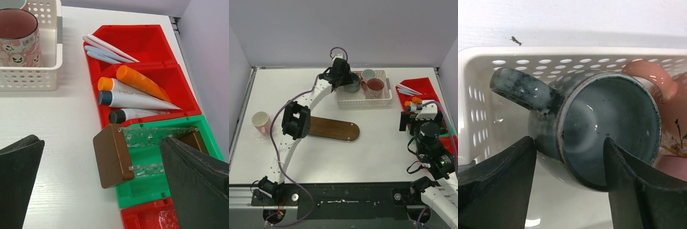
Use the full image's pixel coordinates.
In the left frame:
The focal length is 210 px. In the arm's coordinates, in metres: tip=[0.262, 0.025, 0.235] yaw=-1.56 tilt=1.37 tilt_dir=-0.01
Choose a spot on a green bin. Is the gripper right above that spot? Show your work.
Green bin: at (149, 187)
Spot straight below the gripper: (82, 188)
Offset right in the image: about 0.117 m
Offset up in the image: about 0.003 m
Image right, in the arm's axes = (cos(yaw), sin(yaw)) = (cos(-1.56), sin(-1.56)) = (0.011, -1.000)
Image up, in the arm's axes = (-sin(yaw), cos(yaw)) = (1.000, 0.011)
Move = offset right * image right + offset up * image up = 0.117 * (0.011, -1.000) + 0.003 * (1.000, 0.011) = (0.004, -0.117) m
New position = tip + move = (0.262, 0.025) + (0.004, -0.117) = (0.266, -0.092) m
Distance to move = sqrt(0.004^2 + (-0.117)^2) = 0.117 m
Lined up (within 0.02 m)? 0.117 >= 0.02, so no
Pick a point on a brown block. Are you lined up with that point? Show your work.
Brown block: at (111, 155)
Spot straight below the gripper: (82, 188)
Offset right in the image: about 0.031 m
Offset up in the image: about 0.028 m
Image right, in the arm's axes = (cos(yaw), sin(yaw)) = (cos(-1.56), sin(-1.56)) = (0.011, -1.000)
Image up, in the arm's axes = (-sin(yaw), cos(yaw)) = (1.000, 0.011)
Move = offset right * image right + offset up * image up = 0.031 * (0.011, -1.000) + 0.028 * (1.000, 0.011) = (0.028, -0.031) m
New position = tip + move = (0.262, 0.025) + (0.028, -0.031) = (0.290, -0.006) m
Distance to move = sqrt(0.028^2 + (-0.031)^2) = 0.042 m
Lined up (within 0.02 m)? 0.042 >= 0.02, so no
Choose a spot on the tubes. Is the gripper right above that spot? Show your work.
Tubes: at (133, 98)
Spot straight below the gripper: (82, 188)
Offset right in the image: about 0.081 m
Offset up in the image: about 0.152 m
Image right, in the arm's axes = (cos(yaw), sin(yaw)) = (cos(-1.56), sin(-1.56)) = (0.011, -1.000)
Image up, in the arm's axes = (-sin(yaw), cos(yaw)) = (1.000, 0.011)
Move = offset right * image right + offset up * image up = 0.081 * (0.011, -1.000) + 0.152 * (1.000, 0.011) = (0.153, -0.079) m
New position = tip + move = (0.262, 0.025) + (0.153, -0.079) = (0.415, -0.054) m
Distance to move = sqrt(0.153^2 + (-0.079)^2) = 0.172 m
Lined up (within 0.02 m)? 0.172 >= 0.02, so no
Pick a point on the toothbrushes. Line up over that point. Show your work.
Toothbrushes: at (109, 47)
Spot straight below the gripper: (82, 188)
Offset right in the image: about 0.039 m
Offset up in the image: about 0.297 m
Image right, in the arm's axes = (cos(yaw), sin(yaw)) = (cos(-1.56), sin(-1.56)) = (0.011, -1.000)
Image up, in the arm's axes = (-sin(yaw), cos(yaw)) = (1.000, 0.011)
Move = offset right * image right + offset up * image up = 0.039 * (0.011, -1.000) + 0.297 * (1.000, 0.011) = (0.297, -0.036) m
New position = tip + move = (0.262, 0.025) + (0.297, -0.036) = (0.559, -0.011) m
Distance to move = sqrt(0.297^2 + (-0.036)^2) = 0.299 m
Lined up to begin with (within 0.02 m)? 0.299 >= 0.02, so no
